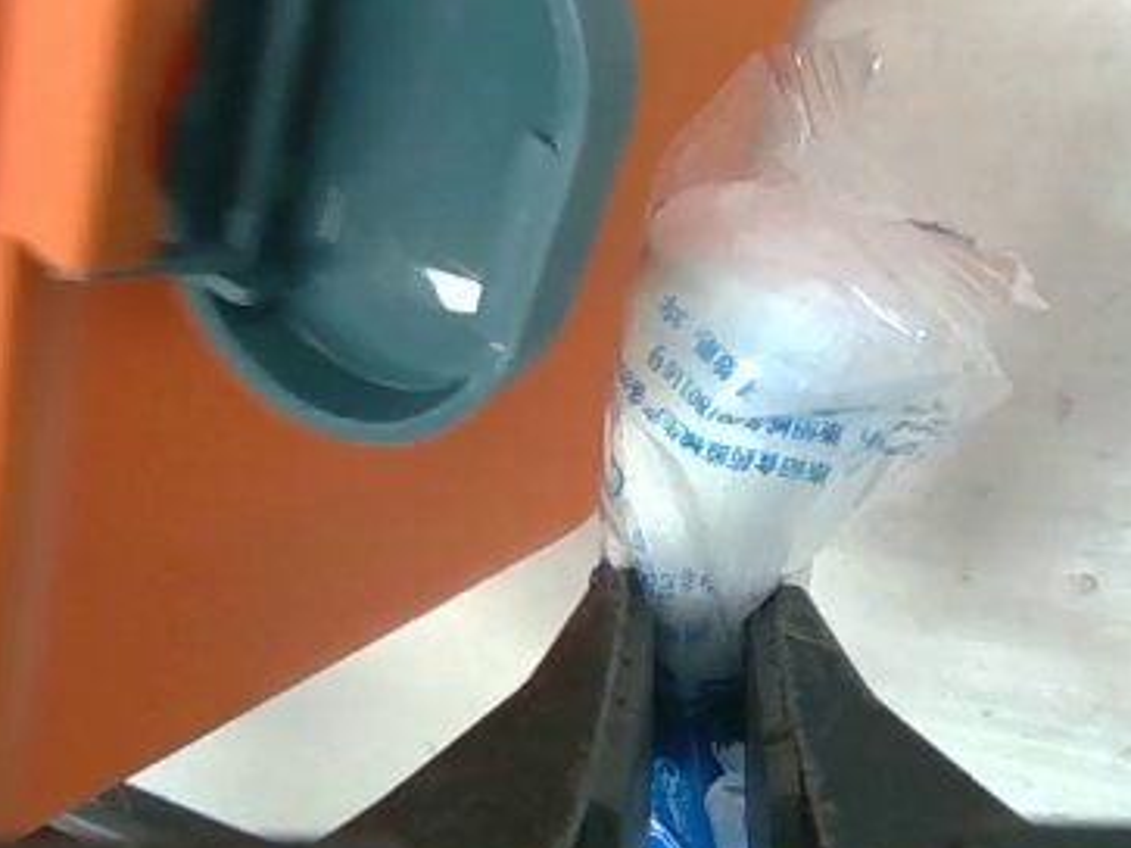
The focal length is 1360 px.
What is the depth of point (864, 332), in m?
0.117
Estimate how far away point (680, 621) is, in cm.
13.0
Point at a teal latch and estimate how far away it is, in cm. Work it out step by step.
Pixel: (384, 132)
Edge pixels: (174, 114), (631, 137)
Apparent size = √((631 − 174)² + (137 − 114)²) = 458 px
Physical size ≈ 3.4 cm
Depth = focal length × physical size ÷ apparent size = 1360 × 3.4 ÷ 458 = 10.1 cm
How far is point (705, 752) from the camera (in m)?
0.135
